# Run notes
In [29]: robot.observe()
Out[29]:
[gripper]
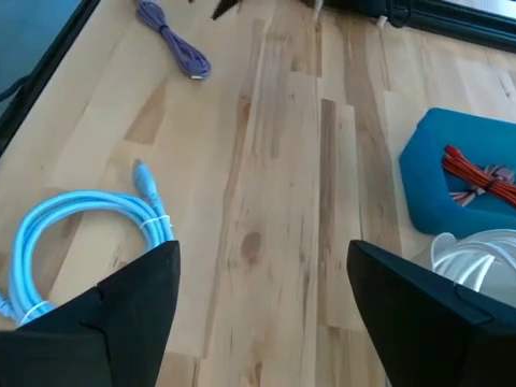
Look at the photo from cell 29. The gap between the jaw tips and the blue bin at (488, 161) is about 431 millimeters.
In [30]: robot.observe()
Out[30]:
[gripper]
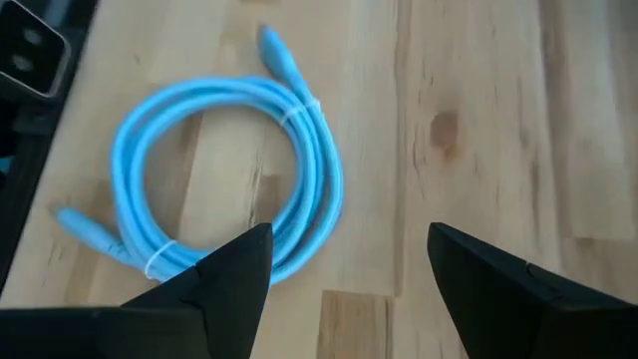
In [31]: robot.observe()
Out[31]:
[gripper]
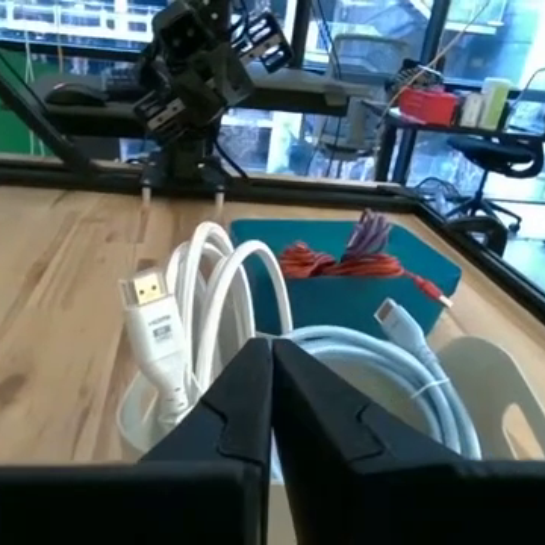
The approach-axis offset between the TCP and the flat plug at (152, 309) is 63 millimeters.
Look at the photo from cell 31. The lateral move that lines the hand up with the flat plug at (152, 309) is 38 millimeters left.
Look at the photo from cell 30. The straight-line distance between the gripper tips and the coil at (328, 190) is 77 millimeters.
